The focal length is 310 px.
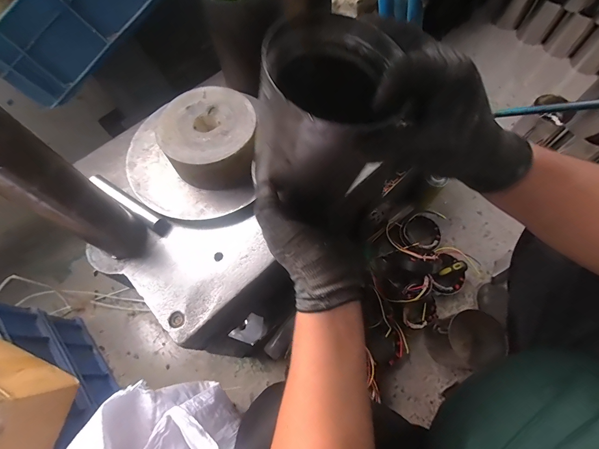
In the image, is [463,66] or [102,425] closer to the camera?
[463,66]

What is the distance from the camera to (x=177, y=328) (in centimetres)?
42.1

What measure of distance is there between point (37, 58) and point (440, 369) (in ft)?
3.40

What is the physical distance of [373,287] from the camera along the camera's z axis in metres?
0.78

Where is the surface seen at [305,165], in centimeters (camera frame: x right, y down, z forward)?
(0.5, -5.0, 26.2)

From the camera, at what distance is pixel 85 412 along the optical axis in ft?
2.11

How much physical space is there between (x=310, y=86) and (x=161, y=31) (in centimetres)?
52.8

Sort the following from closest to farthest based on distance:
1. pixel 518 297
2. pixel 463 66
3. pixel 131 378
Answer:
pixel 463 66 < pixel 518 297 < pixel 131 378

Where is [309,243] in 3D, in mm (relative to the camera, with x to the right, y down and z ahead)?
(9, 17, 283)

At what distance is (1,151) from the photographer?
269 mm

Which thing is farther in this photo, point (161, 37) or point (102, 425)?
point (161, 37)

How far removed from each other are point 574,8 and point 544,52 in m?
0.17

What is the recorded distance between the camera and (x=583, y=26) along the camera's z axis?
111.2cm

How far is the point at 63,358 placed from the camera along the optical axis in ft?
2.28

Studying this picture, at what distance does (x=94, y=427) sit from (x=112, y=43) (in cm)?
59.0

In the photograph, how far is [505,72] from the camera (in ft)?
3.94

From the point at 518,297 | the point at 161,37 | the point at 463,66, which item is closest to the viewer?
the point at 463,66

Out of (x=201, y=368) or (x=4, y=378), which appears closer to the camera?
(x=4, y=378)

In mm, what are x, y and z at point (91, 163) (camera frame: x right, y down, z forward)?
(-366, -108, 545)

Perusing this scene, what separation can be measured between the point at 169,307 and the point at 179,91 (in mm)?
498

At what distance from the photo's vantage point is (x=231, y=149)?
0.43 metres

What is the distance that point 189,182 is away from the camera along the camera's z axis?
0.48 metres

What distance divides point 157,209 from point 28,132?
0.20m
